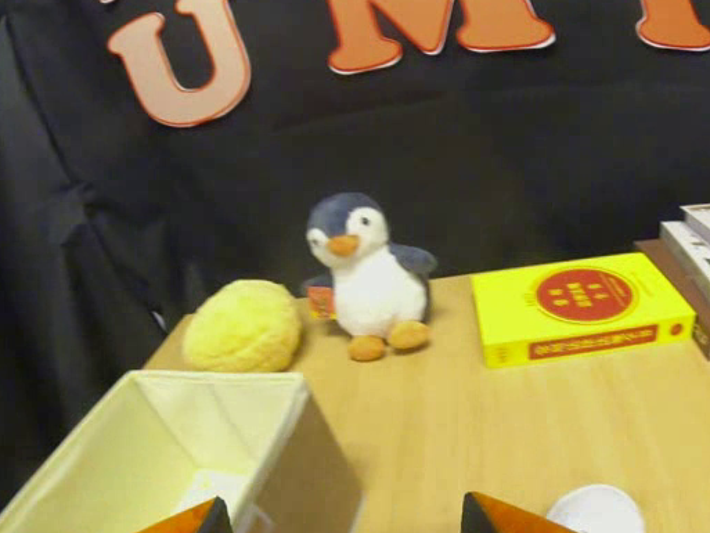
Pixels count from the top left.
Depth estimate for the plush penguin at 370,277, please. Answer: Somewhere near 54.9 centimeters.
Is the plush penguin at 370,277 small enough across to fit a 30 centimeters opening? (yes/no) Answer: Yes.
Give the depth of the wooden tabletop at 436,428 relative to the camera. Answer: 43.6 centimeters from the camera.
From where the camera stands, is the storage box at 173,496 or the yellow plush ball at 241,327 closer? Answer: Pretty sure it's the storage box.
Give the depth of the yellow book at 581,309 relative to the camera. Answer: It's 48.5 centimeters away.
